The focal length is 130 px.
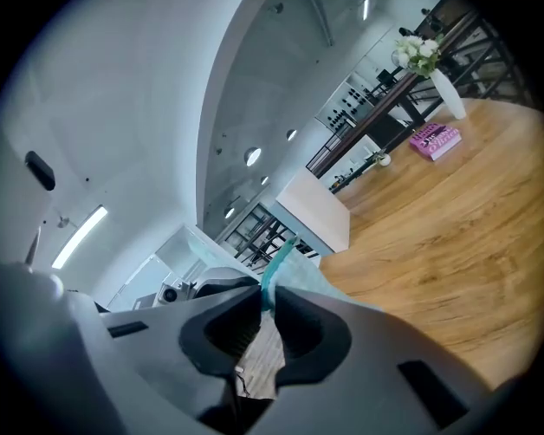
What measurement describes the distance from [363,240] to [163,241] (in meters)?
3.20

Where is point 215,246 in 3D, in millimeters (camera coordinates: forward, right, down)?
(2594, -1196, 609)

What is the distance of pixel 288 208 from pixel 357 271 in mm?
302

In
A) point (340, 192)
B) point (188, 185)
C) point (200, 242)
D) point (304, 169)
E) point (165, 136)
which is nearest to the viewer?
point (304, 169)

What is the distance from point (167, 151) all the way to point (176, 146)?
0.31m

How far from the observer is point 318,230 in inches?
17.78

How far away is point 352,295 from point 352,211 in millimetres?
402

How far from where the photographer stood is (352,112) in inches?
165.34

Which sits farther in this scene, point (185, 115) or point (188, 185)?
point (188, 185)

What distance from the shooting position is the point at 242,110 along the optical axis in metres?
2.81

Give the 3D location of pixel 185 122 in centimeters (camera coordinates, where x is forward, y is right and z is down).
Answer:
(106.3, -90.5, -101.0)

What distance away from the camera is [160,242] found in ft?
7.26

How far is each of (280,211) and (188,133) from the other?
1.47 m

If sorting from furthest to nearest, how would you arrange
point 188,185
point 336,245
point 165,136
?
point 188,185 → point 165,136 → point 336,245

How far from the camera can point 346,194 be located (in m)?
0.74

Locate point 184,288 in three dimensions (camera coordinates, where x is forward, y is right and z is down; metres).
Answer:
(0.148, -0.121, 0.098)

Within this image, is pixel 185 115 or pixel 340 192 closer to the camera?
pixel 340 192

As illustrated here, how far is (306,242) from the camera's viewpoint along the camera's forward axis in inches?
20.52

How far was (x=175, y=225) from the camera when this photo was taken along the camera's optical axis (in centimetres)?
243.2

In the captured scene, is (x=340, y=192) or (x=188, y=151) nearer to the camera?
(x=340, y=192)

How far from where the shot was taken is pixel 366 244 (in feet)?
1.23

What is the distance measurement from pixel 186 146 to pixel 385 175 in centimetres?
184.6

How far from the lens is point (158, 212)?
233.2 centimetres
